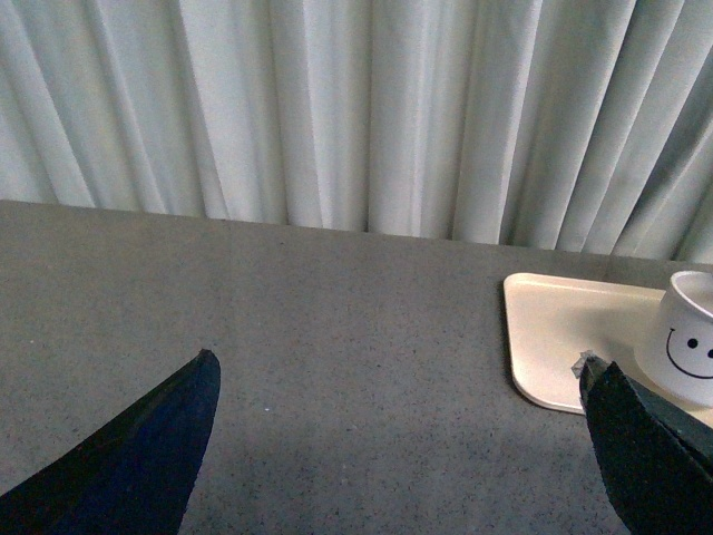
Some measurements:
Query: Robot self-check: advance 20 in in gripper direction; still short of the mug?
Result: No.
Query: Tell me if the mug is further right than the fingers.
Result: Yes.
